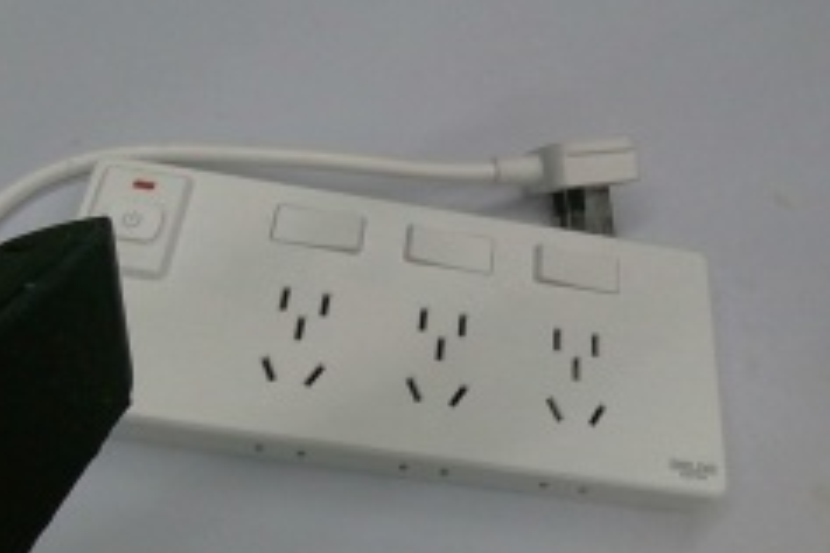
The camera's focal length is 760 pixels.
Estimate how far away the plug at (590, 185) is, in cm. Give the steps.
Real size ≈ 3.1 cm
Edges: (537, 185), (621, 185)
Size in the image = 621 − 537 = 84 px
Distance from the camera = focal length × real size ÷ size in the image = 760 × 3.1 ÷ 84 = 28.0 cm
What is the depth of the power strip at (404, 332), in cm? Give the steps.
Real size ≈ 8.4 cm
Edges: (384, 470), (423, 211)
Size in the image = √((423 − 384)² + (470 − 211)²) = 262 px
Distance from the camera = focal length × real size ÷ size in the image = 760 × 8.4 ÷ 262 = 24.4 cm
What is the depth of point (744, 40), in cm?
35.5
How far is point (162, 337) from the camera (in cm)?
22.5
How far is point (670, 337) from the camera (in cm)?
24.6
